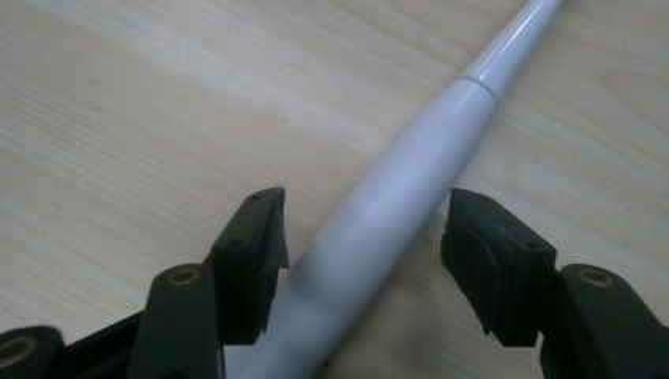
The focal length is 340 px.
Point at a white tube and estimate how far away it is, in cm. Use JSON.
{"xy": [373, 228], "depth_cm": 11.2}
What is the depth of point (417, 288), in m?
0.12
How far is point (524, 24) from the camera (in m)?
0.13
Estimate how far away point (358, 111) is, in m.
0.13
